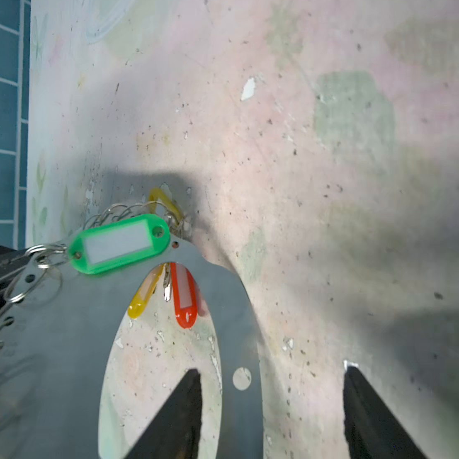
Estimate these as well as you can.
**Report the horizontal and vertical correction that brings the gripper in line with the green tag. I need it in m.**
left: 0.077, up: 0.013

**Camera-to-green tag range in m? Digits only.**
0.143

